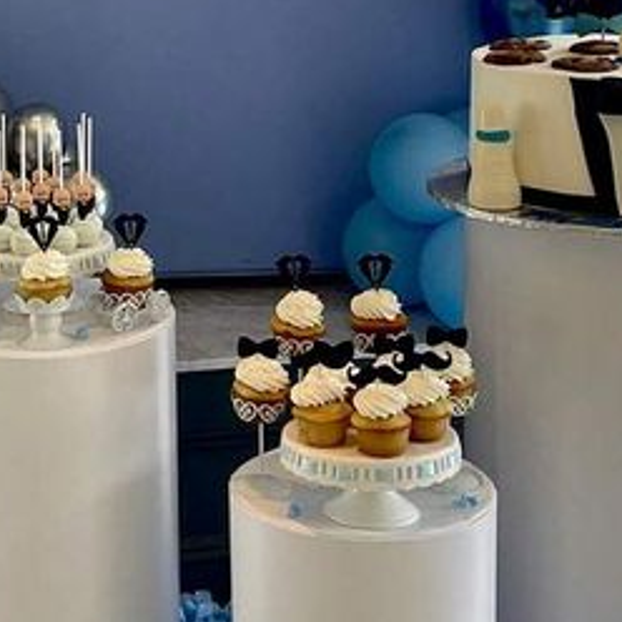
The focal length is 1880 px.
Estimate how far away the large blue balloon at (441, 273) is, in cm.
316.2
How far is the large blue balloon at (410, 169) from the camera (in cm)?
325.6
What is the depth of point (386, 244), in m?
3.33
